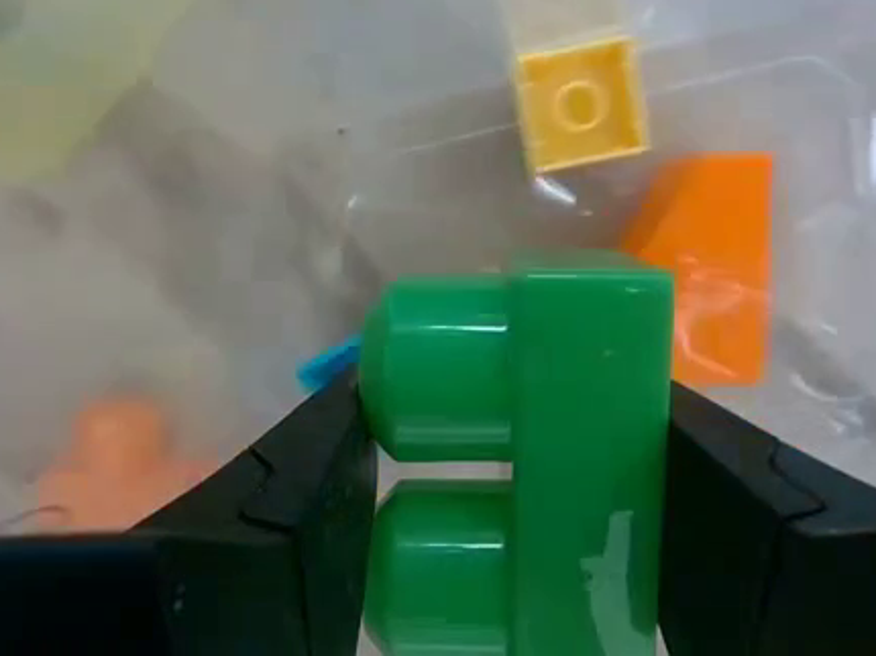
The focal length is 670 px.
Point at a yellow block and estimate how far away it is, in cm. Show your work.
Location: (575, 82)
Endpoints: (520, 115), (640, 94)
Apparent size = sqrt((640 - 520)^2 + (115 - 94)^2) = 122 px
Actual size: about 3.3 cm
Distance from the camera = focal length * actual size / apparent size = 670 * 3.3 / 122 = 18.1 cm
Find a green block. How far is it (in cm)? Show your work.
Location: (516, 359)
Endpoints: (394, 455), (663, 455)
Apparent size = 663 - 394 = 269 px
Actual size: about 3.4 cm
Distance from the camera = focal length * actual size / apparent size = 670 * 3.4 / 269 = 8.5 cm
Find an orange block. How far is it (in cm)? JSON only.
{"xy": [701, 227], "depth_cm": 17.6}
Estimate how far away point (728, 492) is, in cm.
6.9
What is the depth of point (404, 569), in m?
0.085
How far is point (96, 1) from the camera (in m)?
0.208
